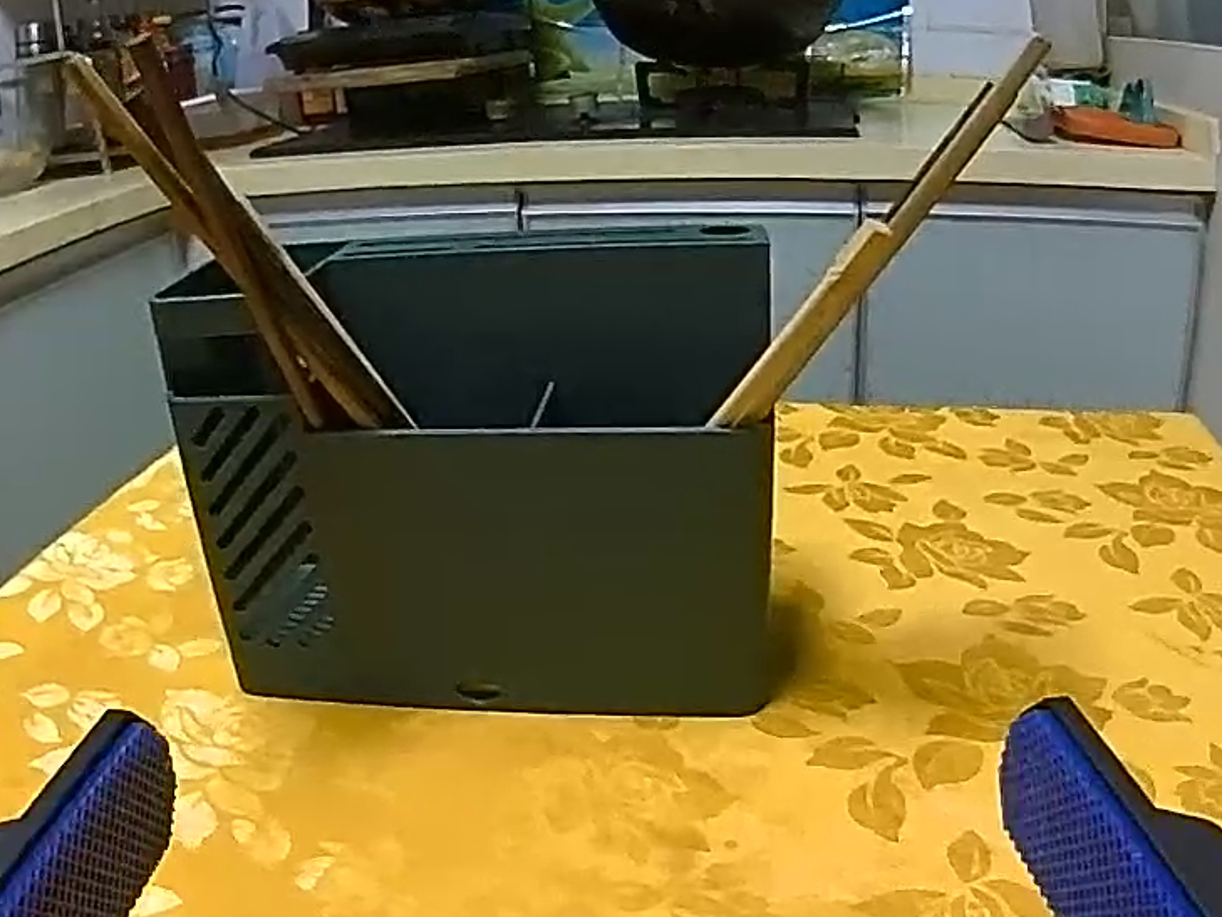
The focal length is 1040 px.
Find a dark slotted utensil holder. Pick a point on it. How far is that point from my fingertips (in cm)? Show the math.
Where the fingertips would meet: pixel (594, 721), depth ~ 12.9 cm
Dark slotted utensil holder: pixel (562, 540), depth ~ 34.4 cm
Ahead = object depth - fingertip depth = 34.4 - 12.9 = 21.5 cm
Right of the fingertips ~ -0.9 cm
Down from the fingertips ~ -0.2 cm
Straight-line distance = sqrt(ahead**2 + right**2 + down**2) = sqrt(21.5**2 + (-0.9)**2 + (-0.2)**2) = 21.5 cm
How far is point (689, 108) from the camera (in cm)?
125.6
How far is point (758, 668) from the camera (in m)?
0.36
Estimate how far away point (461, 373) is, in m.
0.37
